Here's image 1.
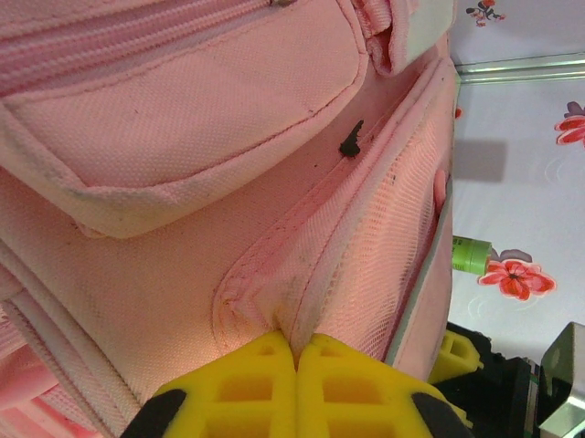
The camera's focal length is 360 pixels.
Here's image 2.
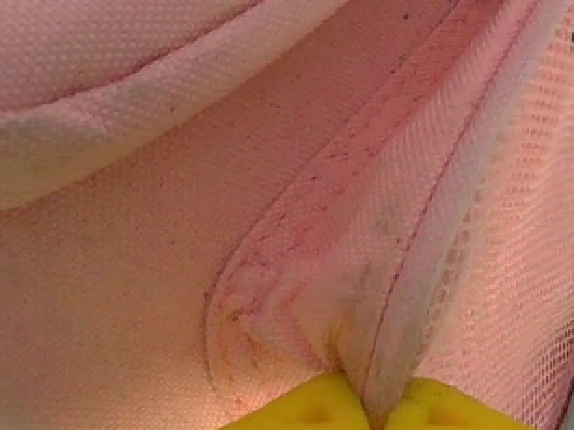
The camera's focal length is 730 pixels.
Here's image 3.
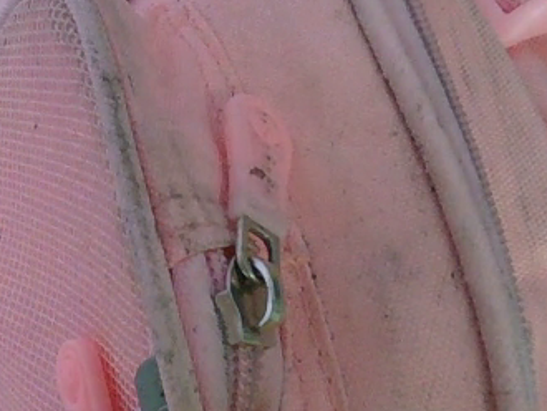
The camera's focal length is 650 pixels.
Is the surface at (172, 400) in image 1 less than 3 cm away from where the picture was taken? nope
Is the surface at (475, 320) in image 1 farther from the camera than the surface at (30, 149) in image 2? yep
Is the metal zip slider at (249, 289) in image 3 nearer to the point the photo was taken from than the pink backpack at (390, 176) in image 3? yep
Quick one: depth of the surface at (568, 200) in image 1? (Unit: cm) 59
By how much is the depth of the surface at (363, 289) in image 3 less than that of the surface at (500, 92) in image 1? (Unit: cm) 55
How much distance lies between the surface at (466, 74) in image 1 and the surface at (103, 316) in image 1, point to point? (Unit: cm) 76
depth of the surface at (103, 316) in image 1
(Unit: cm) 9
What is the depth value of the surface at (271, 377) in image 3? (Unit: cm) 9
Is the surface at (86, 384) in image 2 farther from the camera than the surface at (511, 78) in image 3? nope
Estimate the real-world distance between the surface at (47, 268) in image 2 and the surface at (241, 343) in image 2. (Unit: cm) 3
